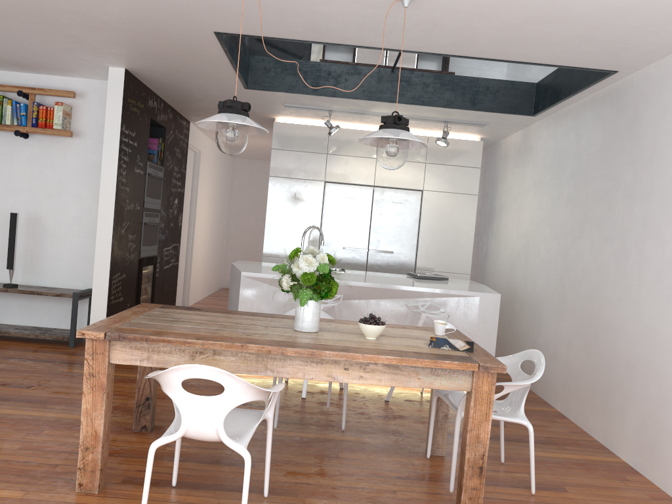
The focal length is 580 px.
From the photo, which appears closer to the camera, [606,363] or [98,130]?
[606,363]

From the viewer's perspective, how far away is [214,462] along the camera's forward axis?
305 centimetres

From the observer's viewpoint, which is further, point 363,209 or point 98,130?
point 363,209

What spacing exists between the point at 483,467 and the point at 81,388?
2.87m

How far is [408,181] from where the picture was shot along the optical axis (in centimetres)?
664

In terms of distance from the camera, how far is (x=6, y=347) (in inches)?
200

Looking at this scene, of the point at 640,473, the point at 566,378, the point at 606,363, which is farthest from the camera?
the point at 566,378

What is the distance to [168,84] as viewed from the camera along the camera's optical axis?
18.1 ft

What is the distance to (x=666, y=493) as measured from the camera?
3.17 metres

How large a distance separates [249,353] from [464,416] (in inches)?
41.0

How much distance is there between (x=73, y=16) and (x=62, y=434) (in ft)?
8.57

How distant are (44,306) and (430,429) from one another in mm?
4089

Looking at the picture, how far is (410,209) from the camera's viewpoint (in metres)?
6.66

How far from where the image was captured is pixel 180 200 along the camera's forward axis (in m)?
7.32

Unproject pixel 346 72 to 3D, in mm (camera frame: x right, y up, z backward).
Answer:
(94, 1654, -5363)

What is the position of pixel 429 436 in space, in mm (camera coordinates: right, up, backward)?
(539, -1061, -3354)

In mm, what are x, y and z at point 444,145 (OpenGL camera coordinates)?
(1118, 1098, -5990)

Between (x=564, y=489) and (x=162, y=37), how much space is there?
12.5 feet

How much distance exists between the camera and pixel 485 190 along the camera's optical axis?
7.29 meters

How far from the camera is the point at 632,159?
3835 millimetres

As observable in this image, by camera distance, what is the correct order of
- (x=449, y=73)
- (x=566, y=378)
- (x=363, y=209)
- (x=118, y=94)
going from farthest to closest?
(x=363, y=209) → (x=449, y=73) → (x=118, y=94) → (x=566, y=378)

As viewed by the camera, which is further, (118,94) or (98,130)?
(98,130)

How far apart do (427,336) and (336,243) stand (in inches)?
139
